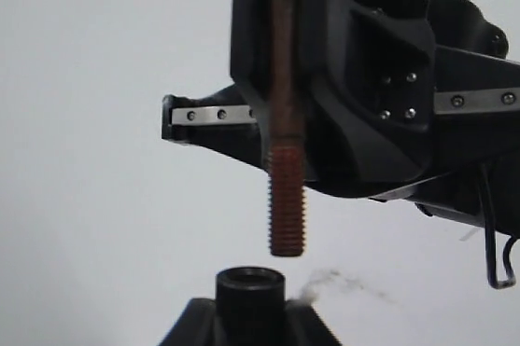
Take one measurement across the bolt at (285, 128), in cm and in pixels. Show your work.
True size ~ 1.0 cm
Edges: (268, 128), (304, 128)
Size in the image = 304 - 268 = 36 px
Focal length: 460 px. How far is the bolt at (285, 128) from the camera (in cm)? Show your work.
Depth = focal length * true size / size in the image = 460 * 1.0 / 36 = 12.8 cm
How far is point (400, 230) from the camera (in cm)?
59.5
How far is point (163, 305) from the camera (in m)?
0.75
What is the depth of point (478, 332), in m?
0.58
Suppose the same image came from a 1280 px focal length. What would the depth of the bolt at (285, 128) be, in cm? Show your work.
Depth = focal length * true size / size in the image = 1280 * 1.0 / 36 = 35.6 cm
